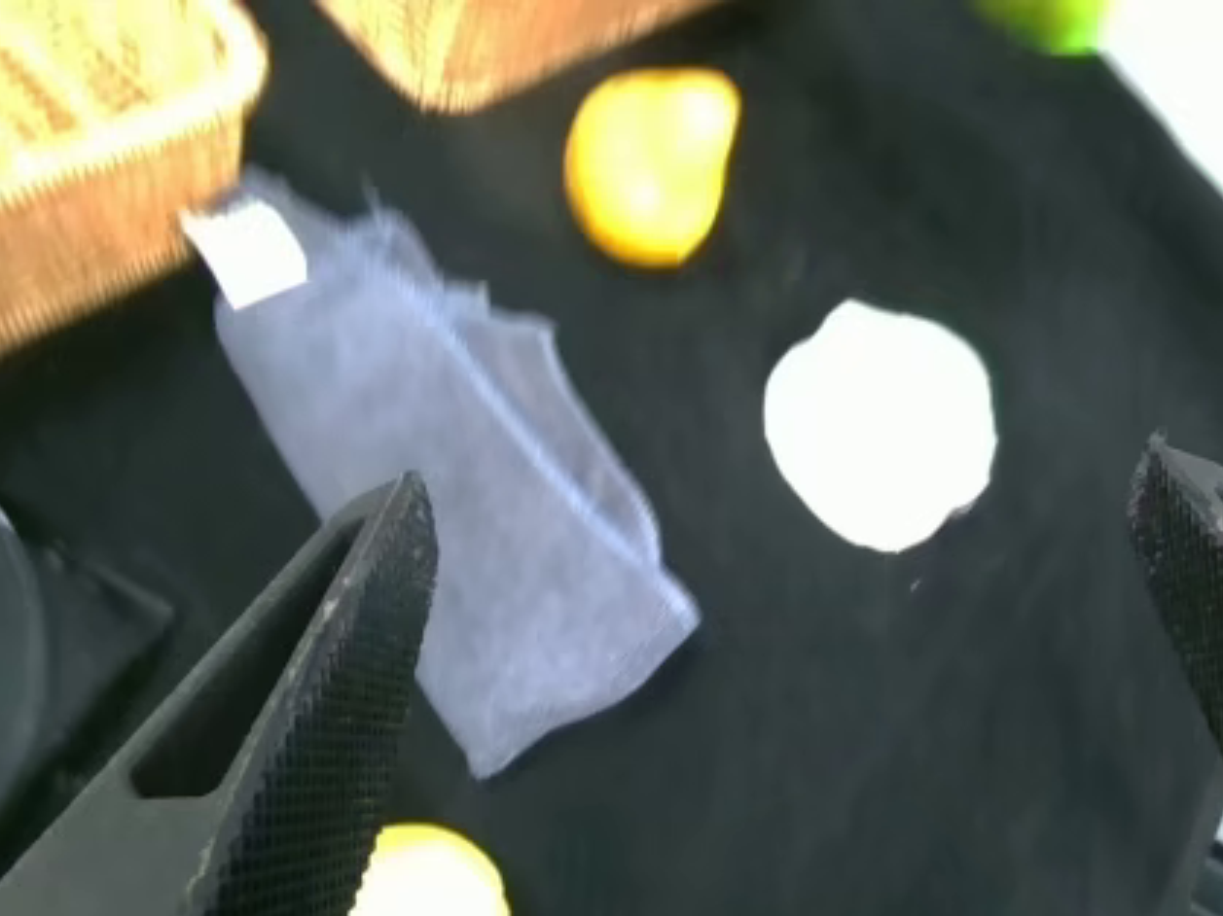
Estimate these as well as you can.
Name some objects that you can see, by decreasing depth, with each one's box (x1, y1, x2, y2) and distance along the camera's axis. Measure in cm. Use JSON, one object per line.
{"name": "white round object", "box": [765, 300, 995, 551], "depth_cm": 42.7}
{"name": "yellow lemon", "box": [563, 67, 741, 268], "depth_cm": 37.6}
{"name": "gray cloth", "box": [216, 178, 698, 776], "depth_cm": 30.1}

